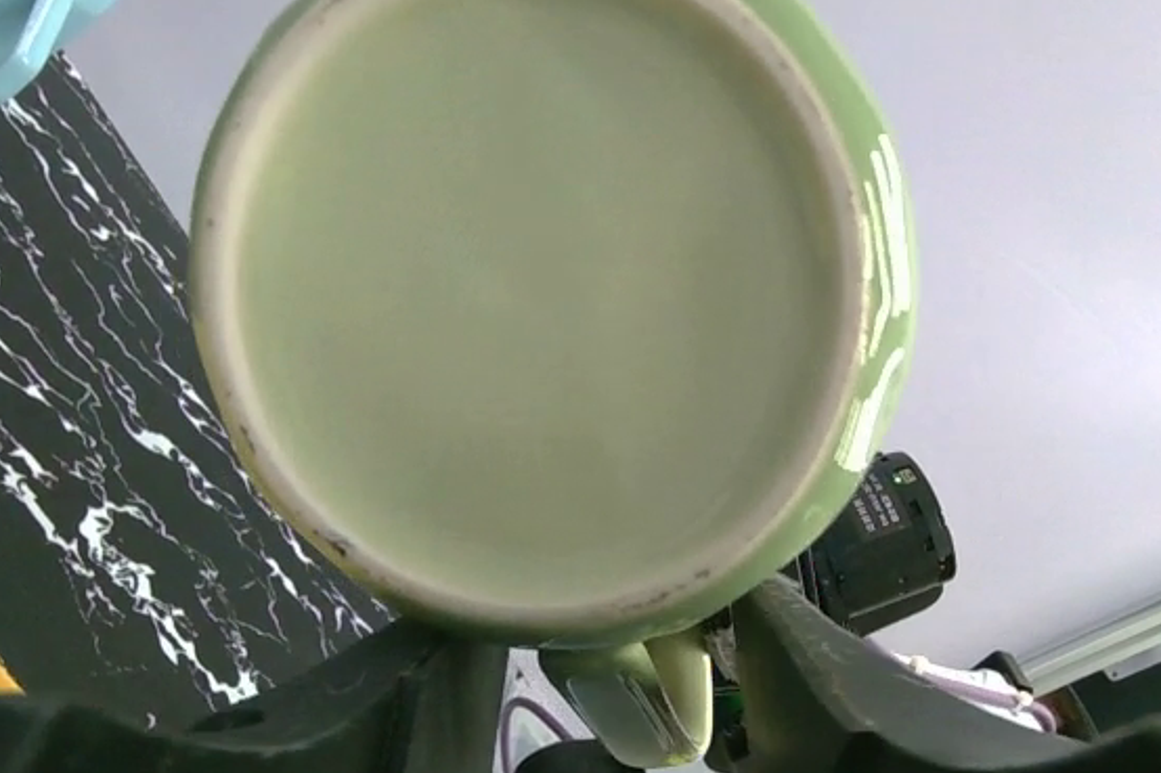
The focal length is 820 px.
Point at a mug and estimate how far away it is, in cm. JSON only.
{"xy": [554, 260], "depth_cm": 10.3}
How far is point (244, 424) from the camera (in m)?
0.10
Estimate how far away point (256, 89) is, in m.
0.10
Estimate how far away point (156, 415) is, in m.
0.46
